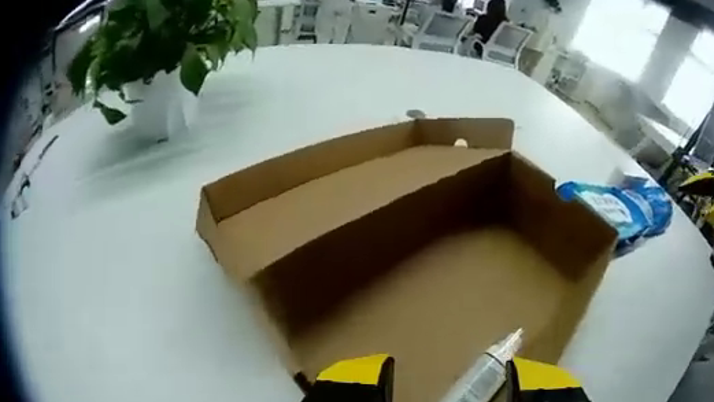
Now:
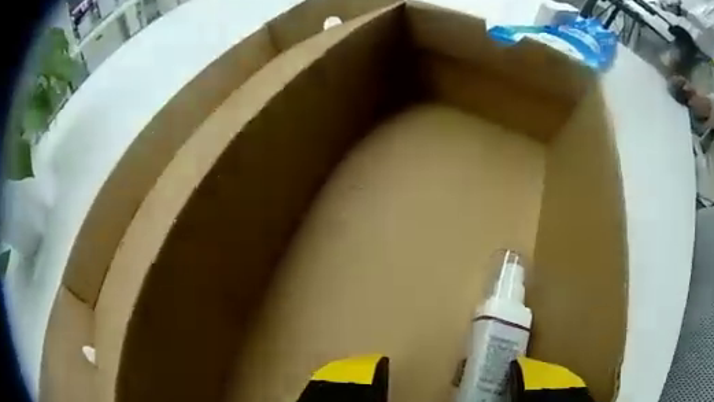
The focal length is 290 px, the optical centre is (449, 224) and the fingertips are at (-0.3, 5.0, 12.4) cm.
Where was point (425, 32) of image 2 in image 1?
[518, 174]
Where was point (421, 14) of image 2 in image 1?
[518, 163]
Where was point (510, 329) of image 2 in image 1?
[500, 366]
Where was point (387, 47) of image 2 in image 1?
[490, 176]
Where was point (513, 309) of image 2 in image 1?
[506, 356]
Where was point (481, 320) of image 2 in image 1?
[484, 355]
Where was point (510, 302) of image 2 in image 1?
[506, 352]
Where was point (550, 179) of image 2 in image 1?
[564, 302]
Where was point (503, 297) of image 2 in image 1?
[502, 348]
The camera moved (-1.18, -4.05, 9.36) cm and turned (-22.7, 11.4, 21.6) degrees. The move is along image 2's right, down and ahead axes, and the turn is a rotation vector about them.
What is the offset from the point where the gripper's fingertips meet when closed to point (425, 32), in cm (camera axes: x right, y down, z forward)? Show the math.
Match in image 1: (518, 174)
Lens distortion: too large to triangulate
Depth by eye ≈ 17.8 cm
Right of the camera ≈ -1.8 cm
Down from the camera ≈ -14.1 cm
From the fingertips = (right, down, depth) − fingertips = (-1.8, -14.1, 17.8) − (-0.3, 5.0, 12.4) = (-1.5, -19.1, 5.4) cm
Would the fingertips close on that exact spot? no
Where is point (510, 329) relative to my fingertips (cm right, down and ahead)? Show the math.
Match in image 1: (500, 366)
Lens distortion: too large to triangulate
Depth by eye ≈ 13.1 cm
Right of the camera ≈ 2.9 cm
Down from the camera ≈ 5.1 cm
From the fingertips = (right, down, depth) − fingertips = (2.9, 5.1, 13.1) − (-0.3, 5.0, 12.4) = (3.2, 0.1, 0.7) cm
Would the fingertips close on that exact spot? maybe
